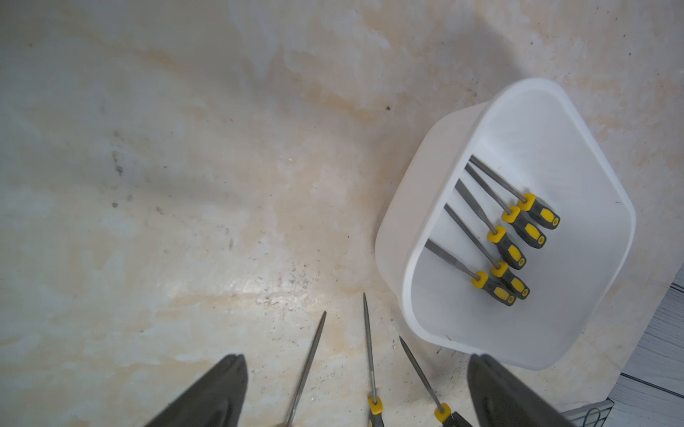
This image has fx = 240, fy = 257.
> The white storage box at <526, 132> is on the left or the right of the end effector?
right
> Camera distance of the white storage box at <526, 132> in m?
approximately 0.180 meters
